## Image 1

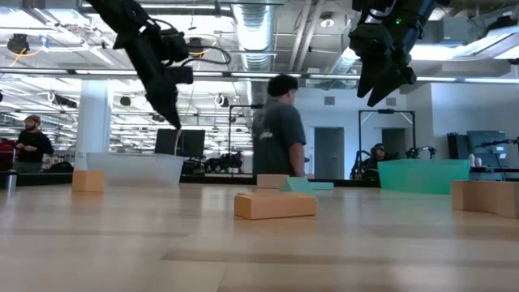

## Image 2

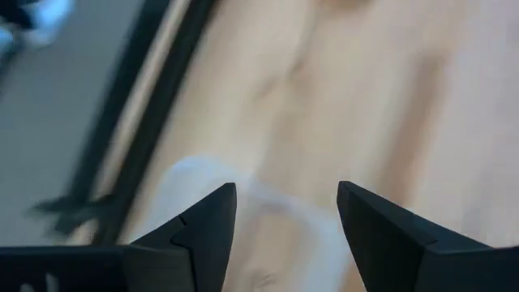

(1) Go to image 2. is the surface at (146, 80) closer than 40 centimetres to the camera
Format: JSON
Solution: {"value": true}
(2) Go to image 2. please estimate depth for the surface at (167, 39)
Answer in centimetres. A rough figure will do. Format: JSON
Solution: {"value_cm": 25}
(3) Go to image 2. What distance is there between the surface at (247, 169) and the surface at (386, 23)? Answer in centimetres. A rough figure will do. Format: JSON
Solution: {"value_cm": 19}
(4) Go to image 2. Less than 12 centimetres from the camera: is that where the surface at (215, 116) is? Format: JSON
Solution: {"value": false}
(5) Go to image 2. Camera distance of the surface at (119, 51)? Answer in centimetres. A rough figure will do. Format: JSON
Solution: {"value_cm": 27}
